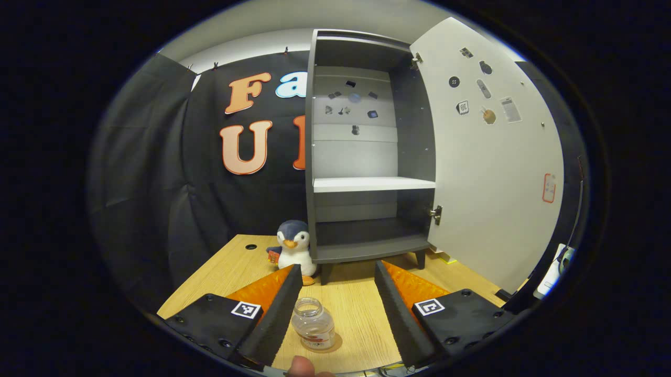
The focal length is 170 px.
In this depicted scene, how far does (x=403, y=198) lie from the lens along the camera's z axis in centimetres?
60.8

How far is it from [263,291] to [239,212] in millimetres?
851

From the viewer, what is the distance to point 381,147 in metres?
0.652

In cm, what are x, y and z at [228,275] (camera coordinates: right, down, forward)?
(-36.0, 32.9, 40.4)

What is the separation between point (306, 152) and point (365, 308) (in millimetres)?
452

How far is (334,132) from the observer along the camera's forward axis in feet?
2.057

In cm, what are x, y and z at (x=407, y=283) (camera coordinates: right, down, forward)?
(5.3, 7.8, 9.6)

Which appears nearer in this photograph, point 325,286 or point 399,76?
point 325,286

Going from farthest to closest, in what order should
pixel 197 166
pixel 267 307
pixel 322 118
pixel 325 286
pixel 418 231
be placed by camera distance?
pixel 197 166, pixel 322 118, pixel 418 231, pixel 325 286, pixel 267 307

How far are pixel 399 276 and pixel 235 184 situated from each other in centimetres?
88.8

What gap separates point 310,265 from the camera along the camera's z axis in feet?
1.418

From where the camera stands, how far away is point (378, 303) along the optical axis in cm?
32.6

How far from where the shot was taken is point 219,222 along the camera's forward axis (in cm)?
79.5

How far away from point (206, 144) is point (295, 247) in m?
0.855

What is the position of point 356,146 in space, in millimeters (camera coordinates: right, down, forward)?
(85, -199, 642)

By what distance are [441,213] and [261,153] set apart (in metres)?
0.799

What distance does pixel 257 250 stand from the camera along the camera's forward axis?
24.04 inches

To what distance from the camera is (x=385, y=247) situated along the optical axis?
41.8 centimetres

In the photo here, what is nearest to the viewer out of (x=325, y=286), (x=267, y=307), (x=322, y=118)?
(x=267, y=307)

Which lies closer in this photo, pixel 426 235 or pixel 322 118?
pixel 426 235

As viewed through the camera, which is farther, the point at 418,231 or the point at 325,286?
the point at 418,231

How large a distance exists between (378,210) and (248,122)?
2.675 ft

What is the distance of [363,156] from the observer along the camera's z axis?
65.0 cm
